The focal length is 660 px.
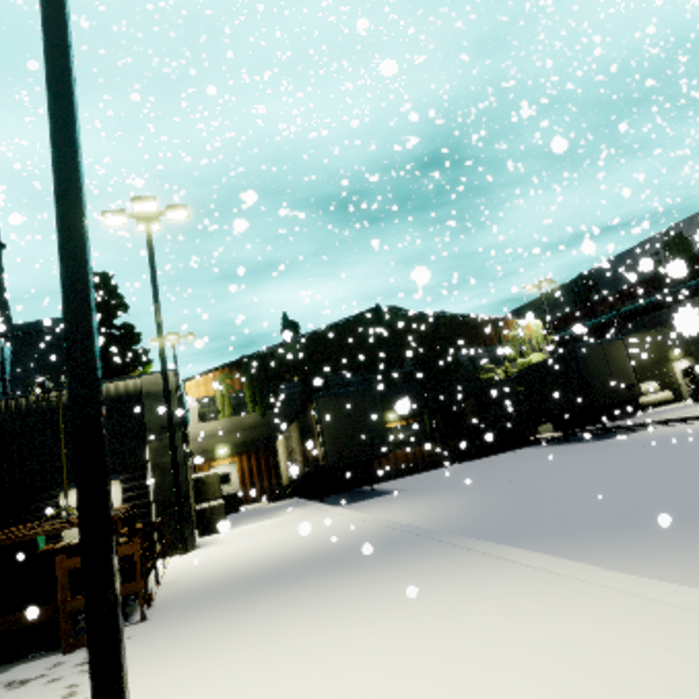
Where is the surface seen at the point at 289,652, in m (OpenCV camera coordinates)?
(-0.55, 2.98, 7.32)

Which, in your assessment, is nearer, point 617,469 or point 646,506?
point 646,506

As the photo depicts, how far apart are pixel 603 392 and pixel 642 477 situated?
14.3 meters

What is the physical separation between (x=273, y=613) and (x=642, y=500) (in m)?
7.27

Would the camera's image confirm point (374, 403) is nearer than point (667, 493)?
No

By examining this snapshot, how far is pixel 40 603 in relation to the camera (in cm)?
1132

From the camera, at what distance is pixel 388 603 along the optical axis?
328 inches

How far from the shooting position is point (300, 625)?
27.3 feet

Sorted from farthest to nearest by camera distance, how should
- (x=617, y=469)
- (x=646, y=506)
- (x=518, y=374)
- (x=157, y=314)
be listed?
(x=518, y=374) > (x=157, y=314) > (x=617, y=469) > (x=646, y=506)

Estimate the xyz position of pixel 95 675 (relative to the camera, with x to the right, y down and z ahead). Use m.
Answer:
(-1.43, 1.82, 4.29)

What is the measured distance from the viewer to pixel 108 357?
128ft

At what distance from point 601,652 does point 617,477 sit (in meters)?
12.2

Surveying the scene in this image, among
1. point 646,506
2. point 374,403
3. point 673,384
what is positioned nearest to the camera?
point 646,506

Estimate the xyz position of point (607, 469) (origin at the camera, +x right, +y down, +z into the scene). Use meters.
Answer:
(7.21, 3.21, 18.44)

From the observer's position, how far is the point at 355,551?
12782 mm

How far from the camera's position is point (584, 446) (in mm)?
27709

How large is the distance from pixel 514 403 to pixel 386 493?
40.3ft

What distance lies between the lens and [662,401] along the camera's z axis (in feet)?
142

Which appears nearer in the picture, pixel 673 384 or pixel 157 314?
pixel 157 314

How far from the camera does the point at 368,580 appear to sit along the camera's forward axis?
32.6ft

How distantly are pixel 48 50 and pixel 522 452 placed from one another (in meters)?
30.3

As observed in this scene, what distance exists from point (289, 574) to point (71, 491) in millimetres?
9821

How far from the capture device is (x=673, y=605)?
19.0 feet
